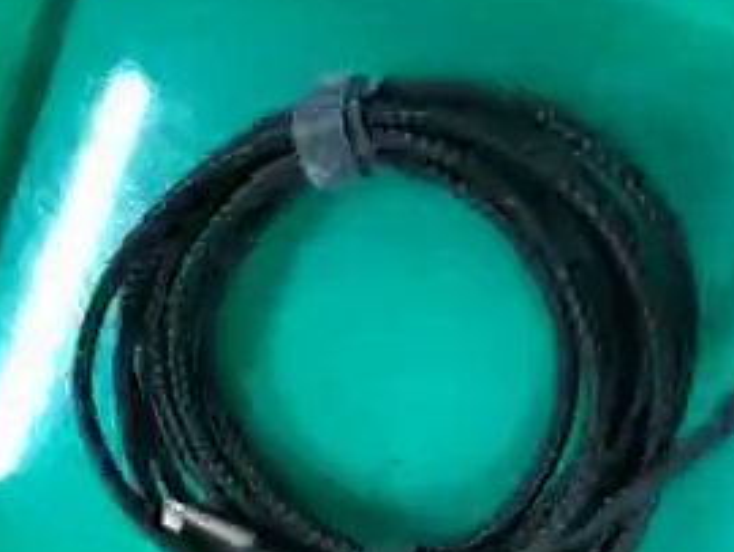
Is the smaller coil at pixel (x=629, y=330) further away from the camera than the point at (x=6, y=395)? No.
Straight-line distance, the point at (x=354, y=178) to the smaller coil at pixel (x=629, y=330)? [meters] Approximately 0.067 m.
Estimate the distance between the camera and the point at (x=61, y=455). [meters] It's roughly 0.287 m from the lens.
Of the point at (x=354, y=178) and the point at (x=69, y=458), which has the smaller depth? The point at (x=354, y=178) is in front.
